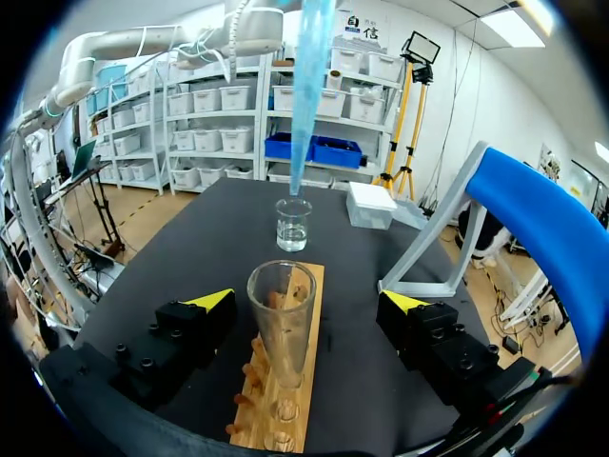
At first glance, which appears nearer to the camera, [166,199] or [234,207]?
[234,207]

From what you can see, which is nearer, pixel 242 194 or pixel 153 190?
pixel 242 194

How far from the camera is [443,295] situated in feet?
0.96

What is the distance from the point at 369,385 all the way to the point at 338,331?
9.0 centimetres

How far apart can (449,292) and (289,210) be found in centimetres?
34.2

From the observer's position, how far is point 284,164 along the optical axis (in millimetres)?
2134

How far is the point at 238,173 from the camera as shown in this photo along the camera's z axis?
188.6 cm

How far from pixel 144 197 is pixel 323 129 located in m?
2.44

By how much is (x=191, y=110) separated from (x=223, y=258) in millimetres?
2092

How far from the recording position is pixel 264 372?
17.4cm

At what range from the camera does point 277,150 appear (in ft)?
5.51

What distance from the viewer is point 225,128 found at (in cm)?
188.2

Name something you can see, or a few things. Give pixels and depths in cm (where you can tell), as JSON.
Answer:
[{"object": "beaker", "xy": [292, 224]}, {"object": "rack", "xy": [310, 373], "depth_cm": 13.7}, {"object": "test tube", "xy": [281, 314]}]

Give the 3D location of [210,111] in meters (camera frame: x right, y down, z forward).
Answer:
(-0.936, -1.060, 1.547)

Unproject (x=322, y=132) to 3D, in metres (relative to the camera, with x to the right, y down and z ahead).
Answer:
(0.151, -1.004, 2.091)

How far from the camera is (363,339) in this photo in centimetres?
23.4

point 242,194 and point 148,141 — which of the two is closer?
point 242,194

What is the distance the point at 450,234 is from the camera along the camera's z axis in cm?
200.5
